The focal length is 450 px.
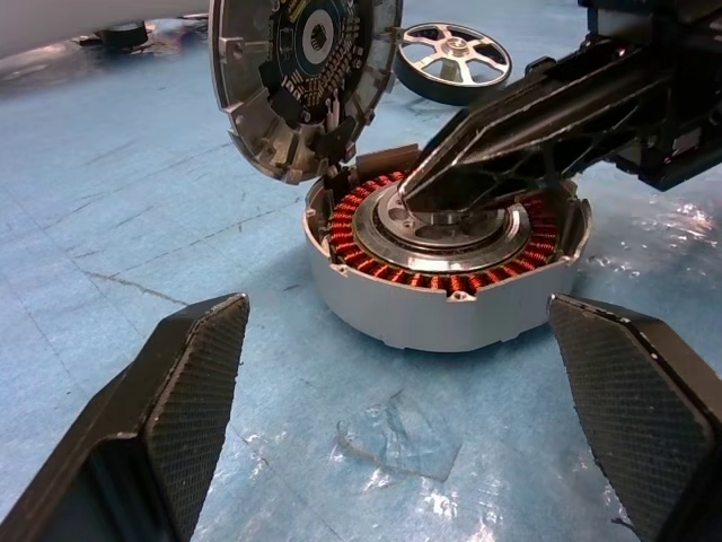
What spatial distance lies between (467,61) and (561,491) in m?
0.280

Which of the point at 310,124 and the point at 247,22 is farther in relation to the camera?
the point at 310,124

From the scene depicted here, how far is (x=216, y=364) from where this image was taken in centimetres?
8.3

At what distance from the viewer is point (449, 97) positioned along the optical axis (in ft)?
0.966

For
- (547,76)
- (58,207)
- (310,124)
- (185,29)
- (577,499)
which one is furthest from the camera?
(185,29)

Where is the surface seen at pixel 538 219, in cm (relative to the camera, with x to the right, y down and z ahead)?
(5.9, -1.9, 14.9)

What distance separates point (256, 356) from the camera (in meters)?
0.148

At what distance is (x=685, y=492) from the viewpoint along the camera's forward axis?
63 millimetres

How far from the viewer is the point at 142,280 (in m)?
0.183

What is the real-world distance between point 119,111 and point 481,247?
0.320 meters

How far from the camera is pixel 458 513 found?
0.351 ft

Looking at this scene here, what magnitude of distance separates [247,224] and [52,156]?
0.173 meters

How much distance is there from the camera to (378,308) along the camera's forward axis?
0.415 feet

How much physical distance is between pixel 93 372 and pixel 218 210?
0.322 feet

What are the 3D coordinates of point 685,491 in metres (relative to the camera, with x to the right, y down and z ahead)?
(0.046, 0.031, 0.063)

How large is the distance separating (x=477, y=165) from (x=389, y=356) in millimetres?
65

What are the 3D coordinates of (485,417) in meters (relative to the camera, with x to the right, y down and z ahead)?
(0.035, 0.040, 0.125)

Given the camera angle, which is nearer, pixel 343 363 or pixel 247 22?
pixel 247 22

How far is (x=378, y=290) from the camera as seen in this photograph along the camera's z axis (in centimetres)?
12.2

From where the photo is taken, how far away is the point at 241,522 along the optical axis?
0.357 feet

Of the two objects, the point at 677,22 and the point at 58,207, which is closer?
the point at 677,22

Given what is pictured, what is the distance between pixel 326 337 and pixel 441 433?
0.165 ft

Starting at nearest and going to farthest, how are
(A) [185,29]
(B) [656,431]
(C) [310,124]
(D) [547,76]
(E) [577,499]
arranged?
(B) [656,431] < (E) [577,499] < (D) [547,76] < (C) [310,124] < (A) [185,29]
